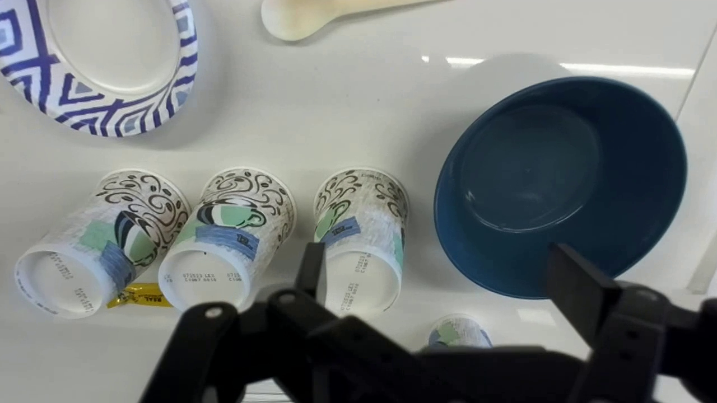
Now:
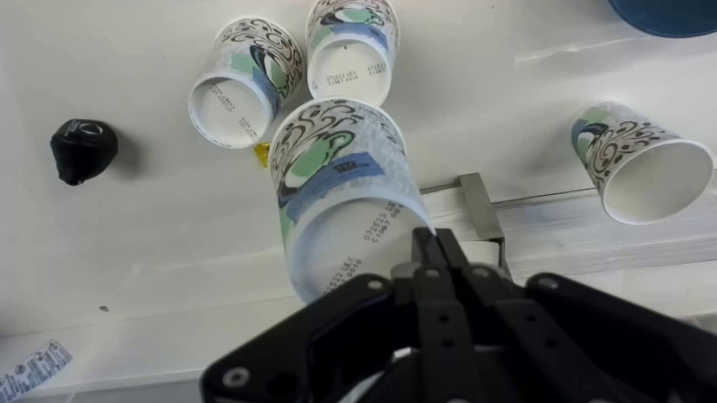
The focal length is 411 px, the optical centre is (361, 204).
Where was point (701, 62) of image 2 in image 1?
[550, 301]
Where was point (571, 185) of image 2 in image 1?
hidden
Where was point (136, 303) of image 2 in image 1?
out of view
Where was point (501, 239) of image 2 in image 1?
out of view
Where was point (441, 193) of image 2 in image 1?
hidden
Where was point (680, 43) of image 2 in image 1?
hidden
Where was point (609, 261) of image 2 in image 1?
out of view
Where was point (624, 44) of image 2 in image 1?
hidden
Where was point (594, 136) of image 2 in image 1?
hidden
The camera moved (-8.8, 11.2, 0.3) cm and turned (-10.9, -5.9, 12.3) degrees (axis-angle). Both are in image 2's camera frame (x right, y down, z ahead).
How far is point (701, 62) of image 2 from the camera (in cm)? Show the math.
Match in image 1: (550, 301)
Lens distortion: small
With the camera's turn undone = (550, 301) rotated by (10.9, 5.9, -12.3) degrees = (609, 176)
Disparity in y = 176 - 62 = 114 px
Pixels from centre = 176 - 204 = -28 px
Depth = (focal length · move down - pixels from centre · move ahead) / disparity = (411 · 11.2 - (-28) · 0.3) / 114 = (4603.2 - (-8.4)) / 114 = 4611.6 / 114 = 40.5 cm
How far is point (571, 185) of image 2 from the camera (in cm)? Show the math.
Match in image 1: hidden, so can't triangulate
Depth by eye ≈ 49.3 cm
